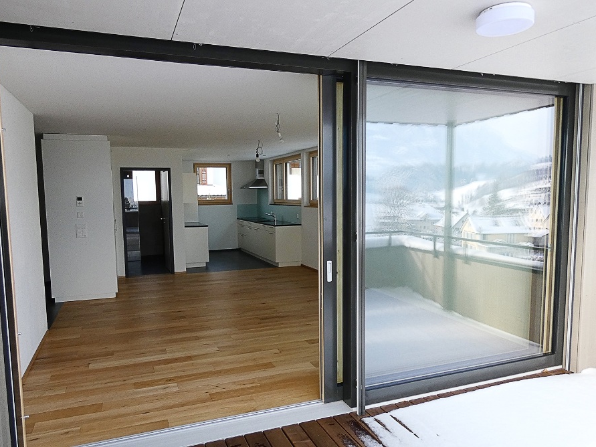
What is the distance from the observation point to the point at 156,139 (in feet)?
20.4

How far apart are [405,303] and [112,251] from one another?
4.44 metres

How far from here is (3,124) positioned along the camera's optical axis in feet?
10.4

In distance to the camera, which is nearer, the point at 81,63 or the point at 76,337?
the point at 81,63

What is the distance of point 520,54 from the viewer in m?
2.57

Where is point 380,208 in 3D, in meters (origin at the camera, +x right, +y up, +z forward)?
(0.55, 0.10, 2.87)

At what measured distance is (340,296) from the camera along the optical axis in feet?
9.60

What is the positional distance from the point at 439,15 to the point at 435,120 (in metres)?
1.11

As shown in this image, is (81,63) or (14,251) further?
(14,251)

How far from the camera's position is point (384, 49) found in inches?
95.3

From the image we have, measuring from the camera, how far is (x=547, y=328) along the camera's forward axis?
3544 millimetres

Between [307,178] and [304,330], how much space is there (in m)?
3.89

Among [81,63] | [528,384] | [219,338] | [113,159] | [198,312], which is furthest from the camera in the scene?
[113,159]

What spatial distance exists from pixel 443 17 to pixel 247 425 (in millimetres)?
2503

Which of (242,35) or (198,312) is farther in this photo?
(198,312)

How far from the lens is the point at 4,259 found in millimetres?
2117

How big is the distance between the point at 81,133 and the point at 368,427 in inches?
200

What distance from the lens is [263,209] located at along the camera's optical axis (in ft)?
34.2

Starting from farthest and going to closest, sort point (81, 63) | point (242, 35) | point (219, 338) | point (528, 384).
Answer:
1. point (219, 338)
2. point (528, 384)
3. point (81, 63)
4. point (242, 35)

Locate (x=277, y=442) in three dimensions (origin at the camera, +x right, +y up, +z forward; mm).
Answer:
(-118, -1279, 2511)

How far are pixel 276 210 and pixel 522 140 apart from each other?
673 cm

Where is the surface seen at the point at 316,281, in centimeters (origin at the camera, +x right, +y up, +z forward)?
(29, -95, 709)

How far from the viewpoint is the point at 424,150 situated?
2.96 m
